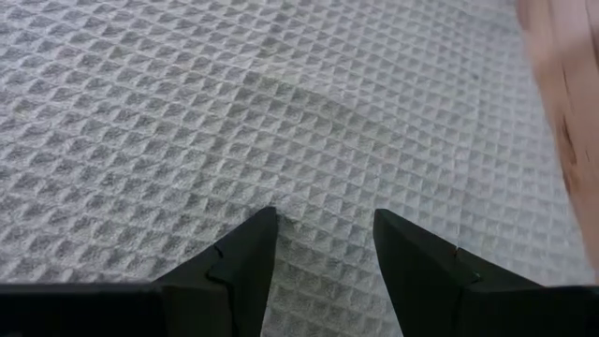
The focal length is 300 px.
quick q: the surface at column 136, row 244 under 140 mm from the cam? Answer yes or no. yes
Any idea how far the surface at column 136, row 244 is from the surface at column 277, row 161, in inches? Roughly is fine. Around 2 in, point to point.
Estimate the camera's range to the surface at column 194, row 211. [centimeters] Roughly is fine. Roughly 11 cm.
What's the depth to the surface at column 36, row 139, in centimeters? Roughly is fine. That's 10 cm.
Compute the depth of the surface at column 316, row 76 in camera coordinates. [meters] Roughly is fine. Estimated at 0.13 m.
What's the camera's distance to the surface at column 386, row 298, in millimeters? 113 mm or so.
